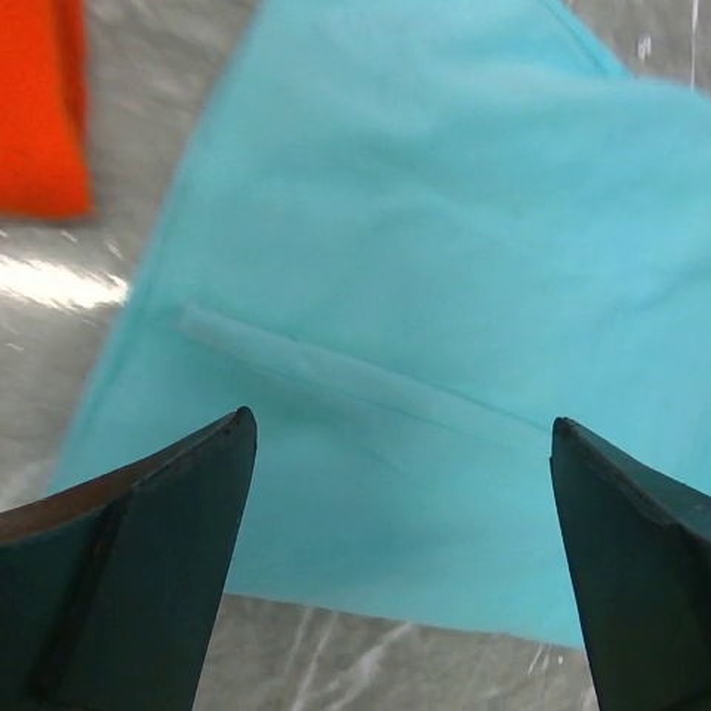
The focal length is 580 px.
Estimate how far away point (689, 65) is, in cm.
35.7
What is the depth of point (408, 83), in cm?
26.8
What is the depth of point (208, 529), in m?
0.118
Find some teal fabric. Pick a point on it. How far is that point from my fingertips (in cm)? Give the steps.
Where the fingertips would meet: pixel (401, 428), depth ≈ 14.9 cm
Teal fabric: pixel (445, 236), depth ≈ 28.1 cm
Ahead = object depth - fingertip depth = 28.1 - 14.9 = 13.2 cm
Right of the fingertips ≈ 1.6 cm
Down from the fingertips ≈ -7.7 cm
Distance = √(ahead² + right² + down²) = √(13.2² + 1.6² + (-7.7)²) = 15.4 cm
